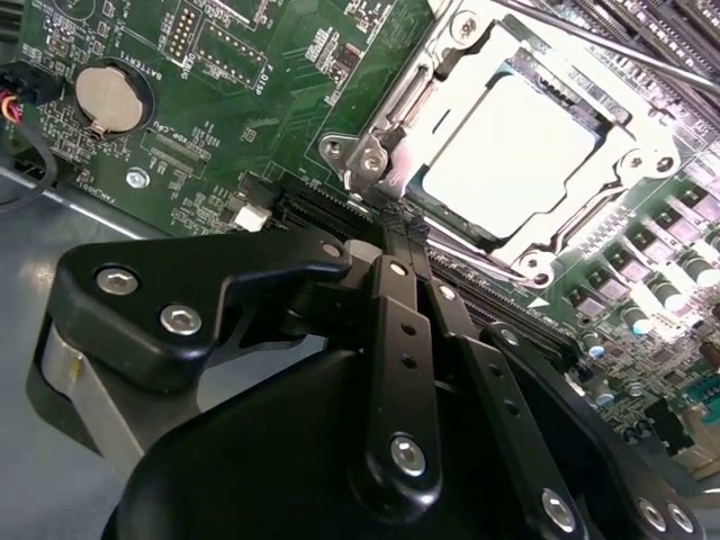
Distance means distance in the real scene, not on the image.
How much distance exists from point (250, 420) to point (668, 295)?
6.56 inches

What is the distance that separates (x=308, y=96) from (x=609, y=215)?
11.1 cm

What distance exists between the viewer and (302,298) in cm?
10.6

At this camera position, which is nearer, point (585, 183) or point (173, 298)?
point (173, 298)

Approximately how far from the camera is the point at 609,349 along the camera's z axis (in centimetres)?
18.9

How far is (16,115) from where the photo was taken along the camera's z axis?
0.404 ft

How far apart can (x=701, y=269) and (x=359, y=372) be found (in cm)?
14.8

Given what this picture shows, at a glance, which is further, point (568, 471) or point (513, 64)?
point (513, 64)

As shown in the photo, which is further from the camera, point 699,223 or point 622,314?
point 622,314

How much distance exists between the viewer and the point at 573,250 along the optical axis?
166 millimetres

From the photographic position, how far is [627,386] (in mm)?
206

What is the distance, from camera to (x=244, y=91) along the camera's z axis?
138 millimetres

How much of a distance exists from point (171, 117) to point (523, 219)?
12.1 centimetres

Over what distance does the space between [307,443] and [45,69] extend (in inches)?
5.64

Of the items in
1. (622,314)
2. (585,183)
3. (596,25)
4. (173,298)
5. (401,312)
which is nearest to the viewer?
(173,298)

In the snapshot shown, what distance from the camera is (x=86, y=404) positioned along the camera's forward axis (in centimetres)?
7.1

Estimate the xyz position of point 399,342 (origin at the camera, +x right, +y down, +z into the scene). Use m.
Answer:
(0.008, 0.014, 0.086)

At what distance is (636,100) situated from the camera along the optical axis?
134mm

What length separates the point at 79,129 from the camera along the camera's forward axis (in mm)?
147

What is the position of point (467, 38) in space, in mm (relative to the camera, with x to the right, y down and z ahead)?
(30, -63, 122)

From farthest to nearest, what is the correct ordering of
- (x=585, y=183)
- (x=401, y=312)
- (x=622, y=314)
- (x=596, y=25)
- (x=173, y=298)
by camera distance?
(x=622, y=314) → (x=585, y=183) → (x=596, y=25) → (x=401, y=312) → (x=173, y=298)

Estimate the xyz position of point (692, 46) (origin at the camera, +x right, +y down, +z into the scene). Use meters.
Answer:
(0.095, -0.063, 0.125)
